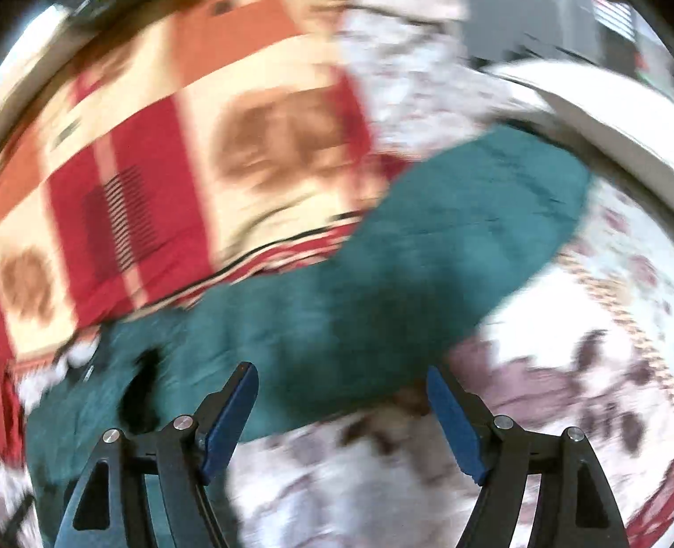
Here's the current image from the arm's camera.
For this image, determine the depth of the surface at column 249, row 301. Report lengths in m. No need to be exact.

roughly 0.24 m

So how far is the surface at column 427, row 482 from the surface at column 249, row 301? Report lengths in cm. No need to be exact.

roughly 21 cm

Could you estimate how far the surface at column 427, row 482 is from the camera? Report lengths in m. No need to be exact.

roughly 0.14 m

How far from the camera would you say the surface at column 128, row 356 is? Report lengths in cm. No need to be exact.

roughly 26 cm

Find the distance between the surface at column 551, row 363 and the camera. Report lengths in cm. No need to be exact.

roughly 13 cm

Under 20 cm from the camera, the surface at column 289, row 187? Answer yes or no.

no

